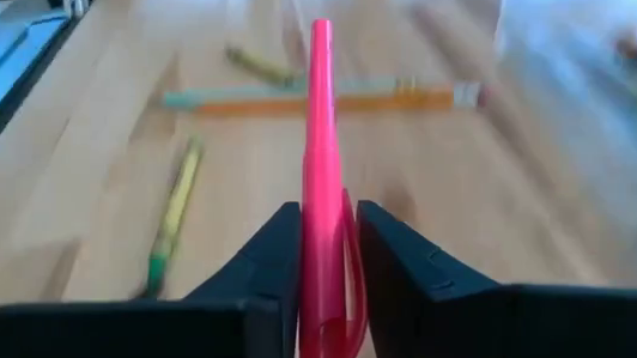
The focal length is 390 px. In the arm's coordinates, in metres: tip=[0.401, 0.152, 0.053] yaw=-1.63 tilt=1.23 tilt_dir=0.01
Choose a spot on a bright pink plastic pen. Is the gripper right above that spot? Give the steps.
Bright pink plastic pen: at (320, 138)
Where the gripper would land: (323, 218)
Gap right in the picture ≈ 0.001 m
Gap up in the picture ≈ 0.029 m
Picture right, in the arm's axes = (cos(yaw), sin(yaw)) = (cos(-1.63), sin(-1.63)) = (-0.059, -0.998)
Picture up, in the arm's axes = (-sin(yaw), cos(yaw)) = (0.998, -0.059)
Move = gap right · picture right + gap up · picture up = 0.001 · (-0.059, -0.998) + 0.029 · (0.998, -0.059) = (0.029, -0.003) m
Target = tip + move = (0.401, 0.152) + (0.029, -0.003) = (0.430, 0.149) m
Distance to move = √(0.029² + (-0.003)²) = 0.029 m
Lined up (within 0.02 m)? 0.029 ≥ 0.02, so no
